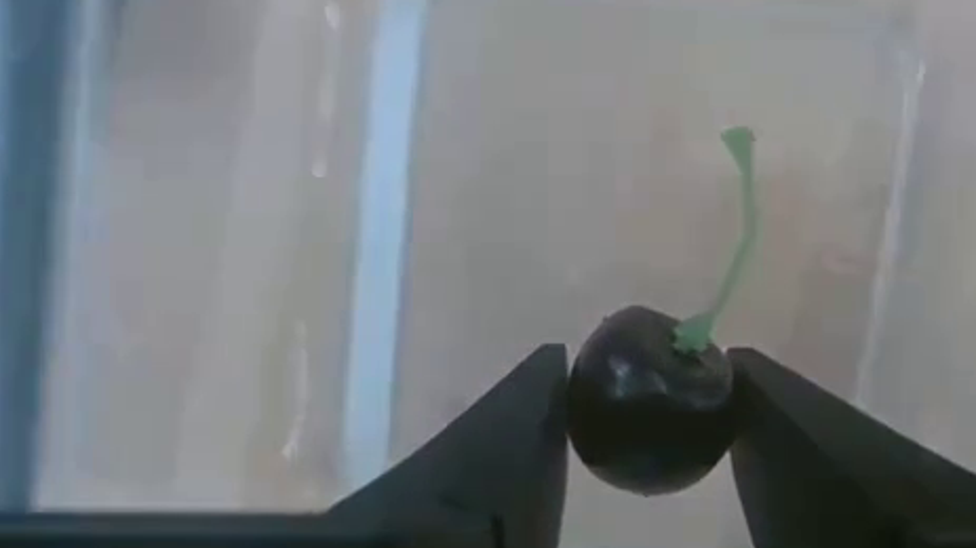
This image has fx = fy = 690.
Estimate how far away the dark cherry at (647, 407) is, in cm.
9.7
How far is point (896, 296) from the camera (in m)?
0.14
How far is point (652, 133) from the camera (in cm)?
14.5
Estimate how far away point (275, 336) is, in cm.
17.0
